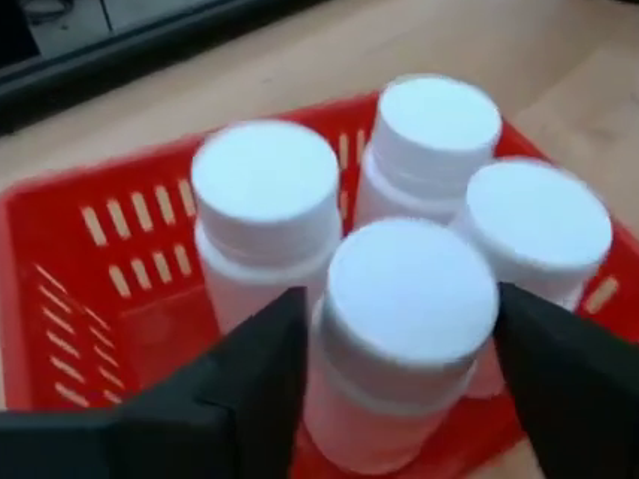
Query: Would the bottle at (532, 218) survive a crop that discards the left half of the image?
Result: yes
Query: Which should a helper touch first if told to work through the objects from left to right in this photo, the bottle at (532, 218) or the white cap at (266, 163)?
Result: the white cap
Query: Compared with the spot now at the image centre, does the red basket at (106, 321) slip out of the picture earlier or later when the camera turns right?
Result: earlier
